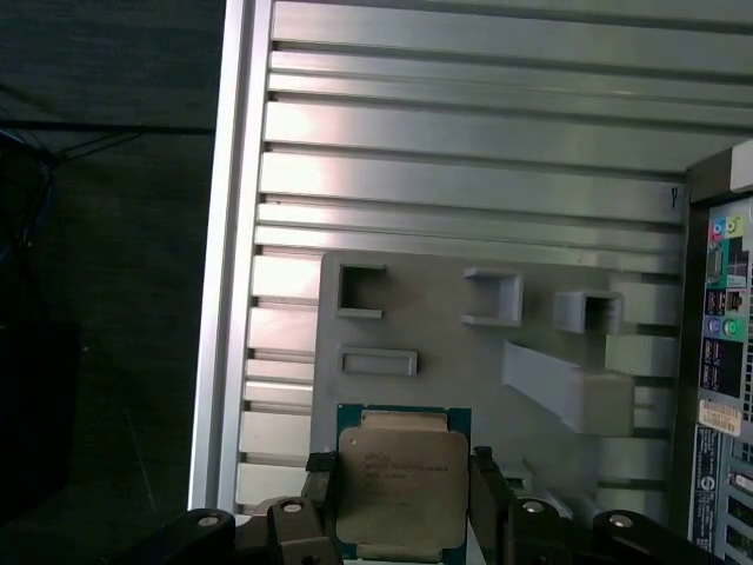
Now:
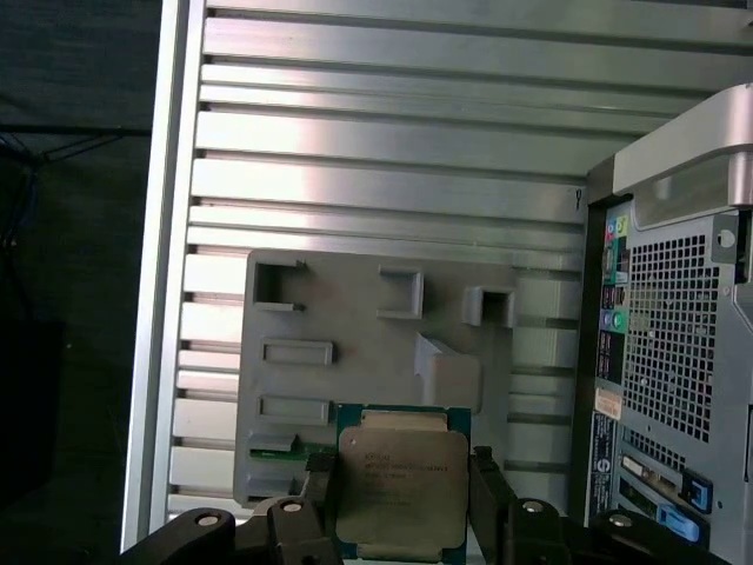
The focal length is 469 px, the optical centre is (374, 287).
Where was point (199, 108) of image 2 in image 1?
[267, 98]
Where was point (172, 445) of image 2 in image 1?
[238, 461]
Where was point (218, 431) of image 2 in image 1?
[288, 447]
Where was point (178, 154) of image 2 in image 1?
[244, 148]
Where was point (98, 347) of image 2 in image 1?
[116, 350]
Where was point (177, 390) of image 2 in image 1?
[243, 402]
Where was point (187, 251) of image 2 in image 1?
[255, 252]
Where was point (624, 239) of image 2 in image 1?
[738, 240]
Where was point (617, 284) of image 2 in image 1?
[728, 288]
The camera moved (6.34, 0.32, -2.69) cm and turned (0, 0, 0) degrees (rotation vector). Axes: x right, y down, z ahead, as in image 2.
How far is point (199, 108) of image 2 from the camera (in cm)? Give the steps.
In image 1: (267, 98)
Lens distortion: small
Corrected for the turn = (267, 98) rotated by (0, 0, 0) degrees = (267, 98)
Parallax in x = 267 - 199 = 68 px
Pixels from centre = 267 - 374 = -107 px
Depth = (focal length * move right - pixels from centre * move ahead) / parallax = (469 * 6.34 - (-107) * (-2.69)) / 68 = (2973.46 - 287.83) / 68 = 2685.63 / 68 = 39.5 cm
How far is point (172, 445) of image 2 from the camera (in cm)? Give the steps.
In image 1: (238, 461)
Lens distortion: small
Corrected for the turn = (238, 461) rotated by (0, 0, 0) degrees = (238, 461)
Parallax in x = 238 - 172 = 66 px
Pixels from centre = 238 - 374 = -136 px
Depth = (focal length * move right - pixels from centre * move ahead) / parallax = (469 * 6.34 - (-136) * (-2.69)) / 66 = (2973.46 - 365.84) / 66 = 2607.62 / 66 = 39.5 cm
